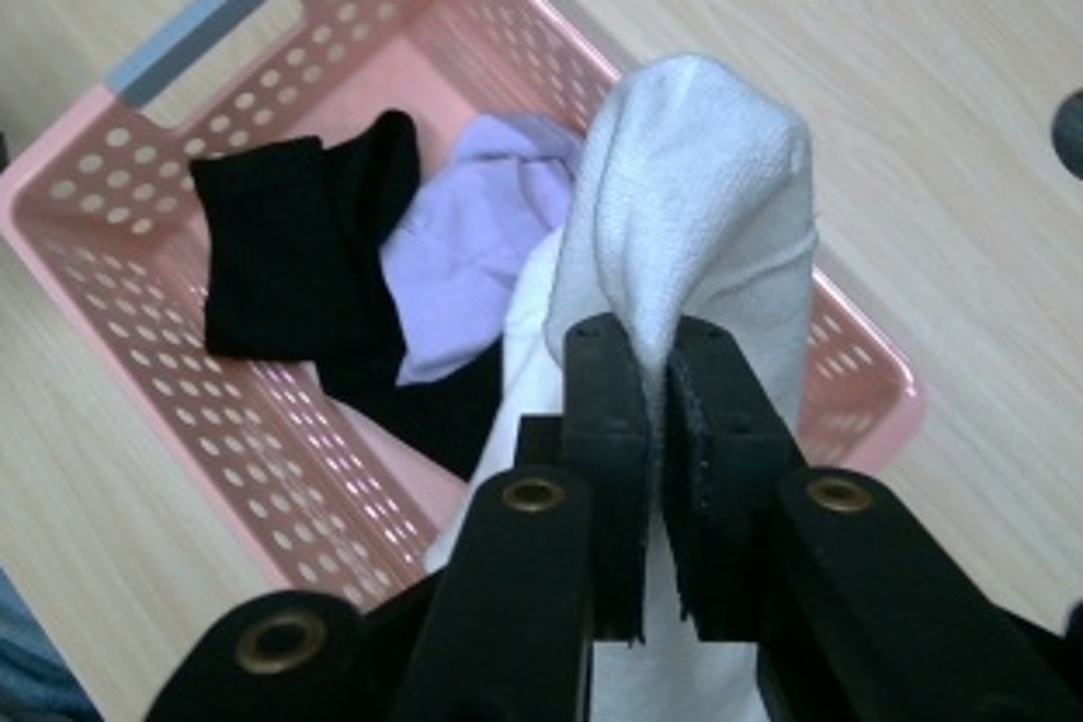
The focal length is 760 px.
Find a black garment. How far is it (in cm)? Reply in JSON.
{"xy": [296, 241], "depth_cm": 31.9}
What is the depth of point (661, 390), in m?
0.100
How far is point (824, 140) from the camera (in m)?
0.343
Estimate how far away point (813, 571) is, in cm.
6.3
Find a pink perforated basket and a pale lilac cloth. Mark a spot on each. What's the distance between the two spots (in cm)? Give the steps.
Pink perforated basket: pixel (168, 293), depth ≈ 34.6 cm
Pale lilac cloth: pixel (470, 241), depth ≈ 33.3 cm
Difference across the image ≈ 14.3 cm
Depth difference = 34.6 − 33.3 = 1.3 cm
Distance = √(difference across the image² + depth difference²) = √(14.3² + 1.3²) = 14.4 cm
